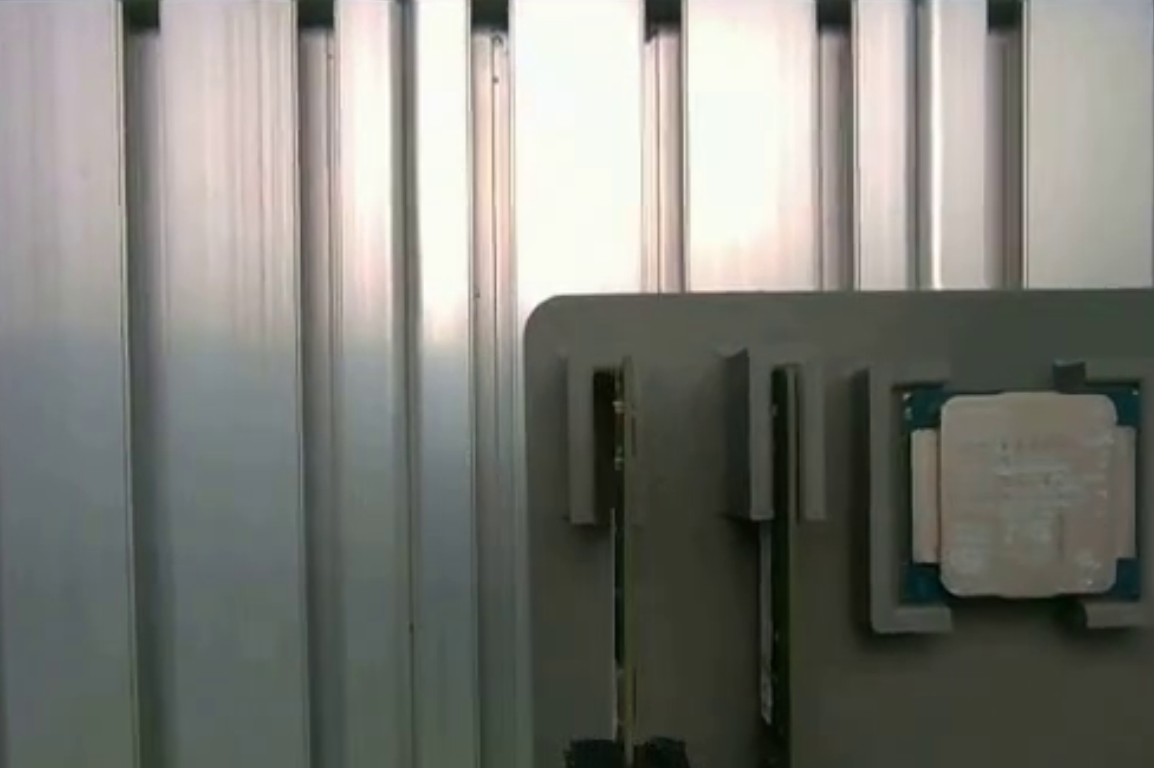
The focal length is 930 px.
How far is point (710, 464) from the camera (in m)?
0.208
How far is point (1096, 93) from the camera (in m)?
0.217
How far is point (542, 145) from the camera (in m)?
0.215
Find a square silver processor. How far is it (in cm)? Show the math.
Position in the image: (1025, 492)
Opposite edges: (913, 495), (1133, 495)
Size in pixels = 1133 - 913 = 220 px
True size ≈ 4.8 cm
Depth = focal length × true size / size in pixels = 930 × 4.8 / 220 = 20.3 cm
